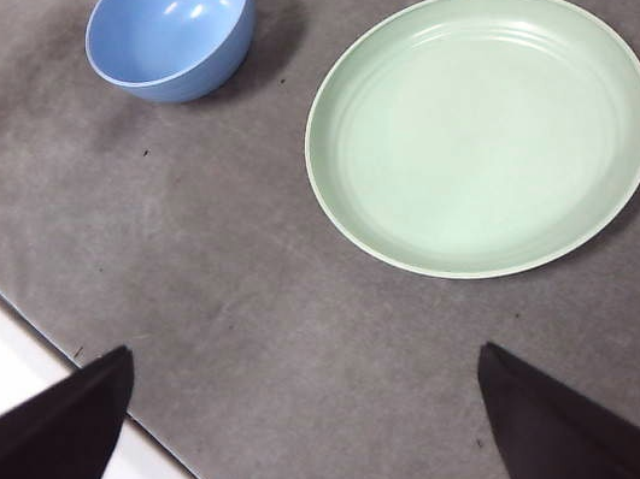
- depth at the surface at <287, 46>: 42.6 cm.
- dist the surface at <106, 96> to the surface at <287, 46>: 16.5 cm.
- depth of the surface at <305, 235>: 36.0 cm.
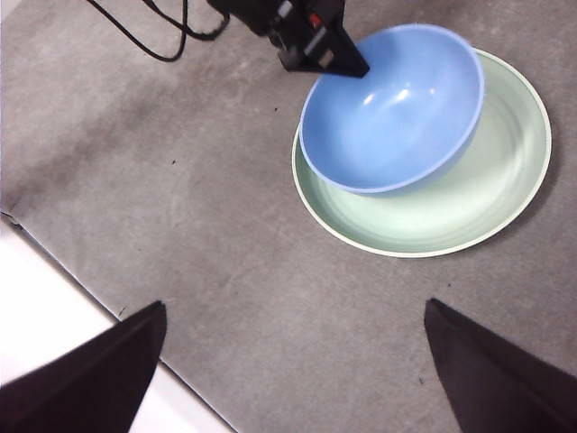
- depth at the surface at <508, 207>: 29.4 cm.
- dist the surface at <249, 166> to the surface at <211, 107>: 9.6 cm.
- depth of the surface at <166, 200>: 41.4 cm.
